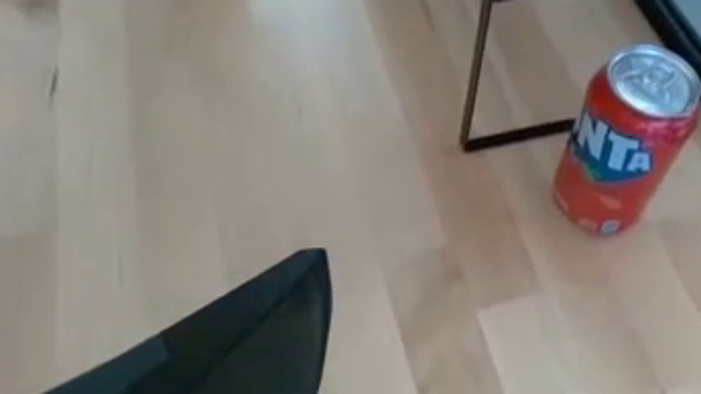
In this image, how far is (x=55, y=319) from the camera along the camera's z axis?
412mm

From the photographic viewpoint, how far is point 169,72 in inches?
20.43

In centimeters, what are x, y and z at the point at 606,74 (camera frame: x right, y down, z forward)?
(14.3, -6.9, 34.9)

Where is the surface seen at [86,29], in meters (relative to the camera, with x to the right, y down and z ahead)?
(-0.199, -0.130, 0.547)

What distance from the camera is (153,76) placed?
1.699ft

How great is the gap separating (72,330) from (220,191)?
11.7 centimetres

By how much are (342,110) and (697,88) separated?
9.90 inches

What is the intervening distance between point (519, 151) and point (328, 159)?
0.137 meters

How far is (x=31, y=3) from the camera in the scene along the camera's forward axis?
0.563 meters

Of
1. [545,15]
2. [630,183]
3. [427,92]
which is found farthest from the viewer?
[545,15]

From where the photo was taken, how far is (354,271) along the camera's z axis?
42.2 centimetres

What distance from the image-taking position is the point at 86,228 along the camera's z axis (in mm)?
445

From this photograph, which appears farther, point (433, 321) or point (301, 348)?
point (433, 321)

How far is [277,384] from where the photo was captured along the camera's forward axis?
0.281ft

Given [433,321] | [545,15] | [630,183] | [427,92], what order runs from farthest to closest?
[545,15], [427,92], [433,321], [630,183]

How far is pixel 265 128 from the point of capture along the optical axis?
0.487 meters

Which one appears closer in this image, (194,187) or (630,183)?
(630,183)

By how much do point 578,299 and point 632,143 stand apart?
11.2cm

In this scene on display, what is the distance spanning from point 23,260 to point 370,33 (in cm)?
29.1

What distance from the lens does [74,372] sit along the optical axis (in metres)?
0.394

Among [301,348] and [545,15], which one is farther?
[545,15]

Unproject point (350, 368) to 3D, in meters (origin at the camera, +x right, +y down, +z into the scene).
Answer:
(0.002, 0.098, 0.387)

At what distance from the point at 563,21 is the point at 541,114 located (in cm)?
11.3
